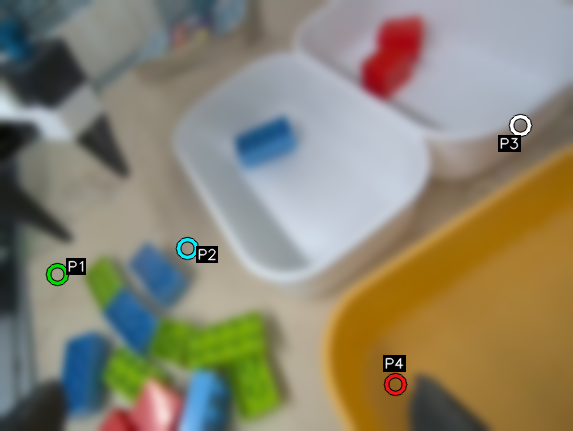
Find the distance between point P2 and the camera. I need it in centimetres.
Around 37.0 cm.
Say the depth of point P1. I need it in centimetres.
Around 40.4 cm.
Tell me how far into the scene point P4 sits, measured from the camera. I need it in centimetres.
Around 25.9 cm.
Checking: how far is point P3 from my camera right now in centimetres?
Around 27.9 cm.
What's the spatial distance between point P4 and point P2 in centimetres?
Around 22.3 cm.
